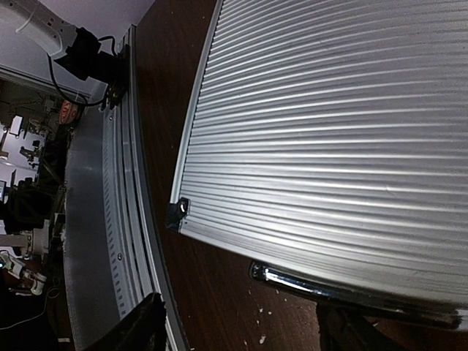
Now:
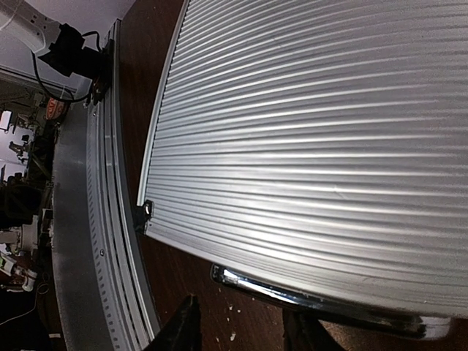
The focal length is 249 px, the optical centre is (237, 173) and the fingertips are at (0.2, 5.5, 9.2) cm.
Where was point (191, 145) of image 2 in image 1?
[232, 142]
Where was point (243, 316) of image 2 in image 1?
[274, 317]
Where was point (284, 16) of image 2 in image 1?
[328, 20]
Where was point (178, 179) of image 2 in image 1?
[217, 176]
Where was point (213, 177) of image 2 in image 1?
[255, 175]
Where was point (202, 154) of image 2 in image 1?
[243, 152]
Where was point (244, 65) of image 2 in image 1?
[287, 66]
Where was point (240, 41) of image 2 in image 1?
[281, 42]
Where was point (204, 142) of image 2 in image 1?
[247, 139]
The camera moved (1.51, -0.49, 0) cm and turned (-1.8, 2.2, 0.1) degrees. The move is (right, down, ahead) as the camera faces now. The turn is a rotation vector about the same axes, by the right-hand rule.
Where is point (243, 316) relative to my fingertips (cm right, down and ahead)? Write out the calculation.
Same point in image 1: (274, 317)
Lens distortion: too large to triangulate
Depth by eye ≈ 14.8 cm
Right of the camera ≈ 0.4 cm
Down from the camera ≈ 9.5 cm
Offset = (right, down, depth) - fingertips = (0.4, 9.5, 14.8) - (0.2, 5.5, 9.2) = (0.2, 4.0, 5.6) cm
Between the fingers? no
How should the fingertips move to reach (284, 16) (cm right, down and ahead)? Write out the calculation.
Same point in image 1: (328, 20)
Lens distortion: too large to triangulate
Depth by eye ≈ 8.7 cm
Right of the camera ≈ 1.9 cm
Down from the camera ≈ -6.5 cm
Offset = (right, down, depth) - fingertips = (1.9, -6.5, 8.7) - (0.2, 5.5, 9.2) = (1.7, -12.0, -0.5) cm
Between the fingers? no
